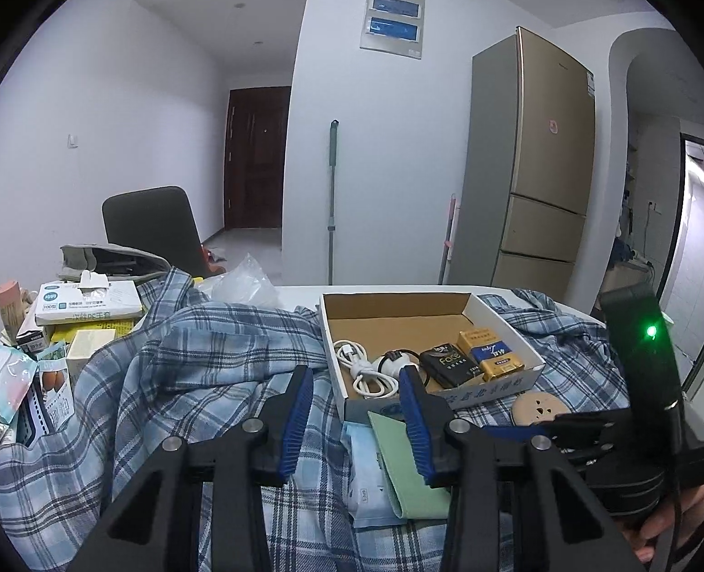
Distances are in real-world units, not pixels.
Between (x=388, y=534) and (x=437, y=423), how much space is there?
0.137 meters

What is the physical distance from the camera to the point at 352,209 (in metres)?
1.388

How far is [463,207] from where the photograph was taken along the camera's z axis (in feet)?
4.569

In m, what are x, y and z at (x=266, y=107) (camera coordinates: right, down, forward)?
(-1.201, -2.514, 3.207)

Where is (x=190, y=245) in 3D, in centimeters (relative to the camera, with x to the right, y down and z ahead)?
(-54.5, -14.3, 82.4)

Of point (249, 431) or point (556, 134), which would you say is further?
point (556, 134)

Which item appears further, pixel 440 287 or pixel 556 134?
pixel 556 134

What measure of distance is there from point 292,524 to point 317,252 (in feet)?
4.500

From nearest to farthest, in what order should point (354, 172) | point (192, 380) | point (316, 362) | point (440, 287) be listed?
1. point (192, 380)
2. point (316, 362)
3. point (440, 287)
4. point (354, 172)

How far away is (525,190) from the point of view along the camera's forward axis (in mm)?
928

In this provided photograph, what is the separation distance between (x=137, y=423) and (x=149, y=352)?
6.4 centimetres

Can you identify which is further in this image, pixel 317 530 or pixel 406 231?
pixel 406 231

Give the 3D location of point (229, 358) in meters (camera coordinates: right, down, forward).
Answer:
(-0.121, 0.071, 0.251)

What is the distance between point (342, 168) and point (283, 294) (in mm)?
1036

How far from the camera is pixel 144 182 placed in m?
1.668

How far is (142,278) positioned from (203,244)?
10.611 ft

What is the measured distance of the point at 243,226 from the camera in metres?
3.872

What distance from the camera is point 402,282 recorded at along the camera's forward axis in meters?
1.574

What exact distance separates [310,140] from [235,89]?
3.147 metres

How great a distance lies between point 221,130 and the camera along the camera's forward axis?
313.5 cm

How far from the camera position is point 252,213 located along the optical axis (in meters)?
3.805

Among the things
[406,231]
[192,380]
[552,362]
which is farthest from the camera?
[406,231]

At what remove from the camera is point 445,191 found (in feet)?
4.573
